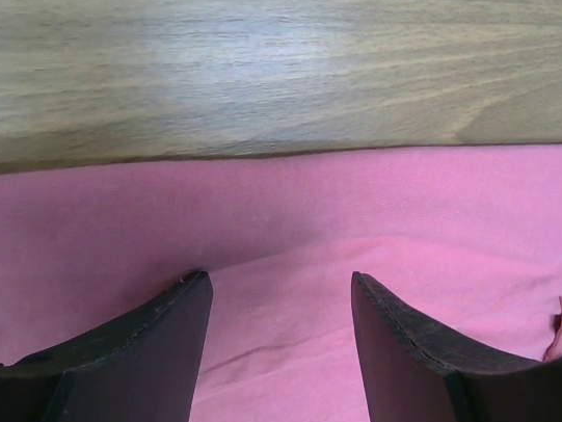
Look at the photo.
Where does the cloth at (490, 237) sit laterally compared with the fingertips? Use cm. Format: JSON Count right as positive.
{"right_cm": 11.9}
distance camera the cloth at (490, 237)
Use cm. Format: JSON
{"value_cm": 23.5}
